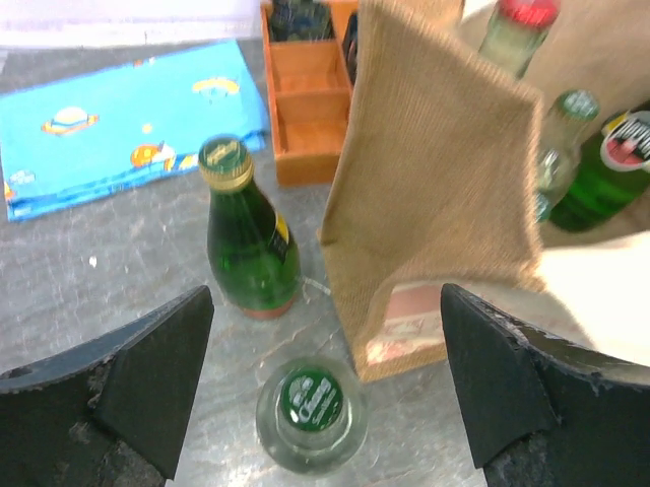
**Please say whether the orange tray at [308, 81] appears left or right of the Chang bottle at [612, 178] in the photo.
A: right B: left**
B

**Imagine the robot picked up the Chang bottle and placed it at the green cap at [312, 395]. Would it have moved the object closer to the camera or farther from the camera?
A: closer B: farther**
A

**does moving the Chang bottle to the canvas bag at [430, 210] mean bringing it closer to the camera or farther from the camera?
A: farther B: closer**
B

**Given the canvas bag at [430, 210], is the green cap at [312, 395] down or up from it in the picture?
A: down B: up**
A

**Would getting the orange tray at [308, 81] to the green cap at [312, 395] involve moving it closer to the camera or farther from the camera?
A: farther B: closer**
B

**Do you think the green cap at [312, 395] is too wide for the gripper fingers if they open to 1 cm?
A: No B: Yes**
B

